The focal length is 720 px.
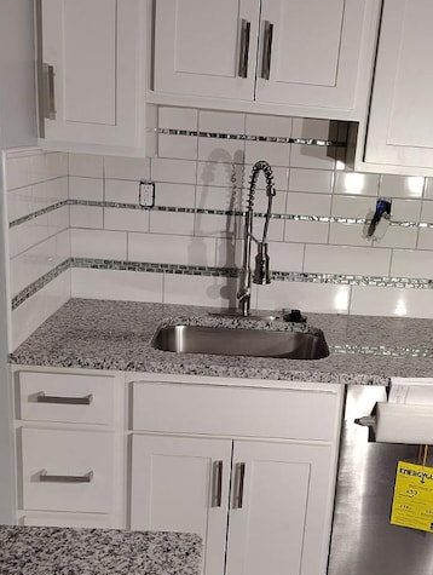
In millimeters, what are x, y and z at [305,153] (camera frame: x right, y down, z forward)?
(309, -460, 2531)

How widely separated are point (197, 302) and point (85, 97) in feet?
2.73

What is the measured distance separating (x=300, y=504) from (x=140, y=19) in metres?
1.48

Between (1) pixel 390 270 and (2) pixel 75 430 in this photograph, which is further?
(1) pixel 390 270

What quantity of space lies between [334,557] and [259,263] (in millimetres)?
996

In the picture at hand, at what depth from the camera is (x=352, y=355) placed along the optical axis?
2203mm

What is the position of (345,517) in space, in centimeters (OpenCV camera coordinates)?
(39, 71, 215)

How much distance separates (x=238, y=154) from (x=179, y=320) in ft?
2.00

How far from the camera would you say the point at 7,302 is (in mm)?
2026

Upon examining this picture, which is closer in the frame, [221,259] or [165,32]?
[165,32]

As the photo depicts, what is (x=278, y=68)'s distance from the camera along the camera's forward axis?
2.16 m

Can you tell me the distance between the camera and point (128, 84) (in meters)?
2.14

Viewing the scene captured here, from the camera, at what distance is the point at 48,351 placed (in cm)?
211

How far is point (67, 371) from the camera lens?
211cm

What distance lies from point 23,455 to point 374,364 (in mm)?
1083

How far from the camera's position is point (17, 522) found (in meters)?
2.22

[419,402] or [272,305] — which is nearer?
[419,402]

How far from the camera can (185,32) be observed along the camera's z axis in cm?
214

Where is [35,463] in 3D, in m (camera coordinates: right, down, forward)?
(-0.54, 0.53, 2.18)

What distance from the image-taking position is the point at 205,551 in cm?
220

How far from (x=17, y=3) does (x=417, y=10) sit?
110 centimetres
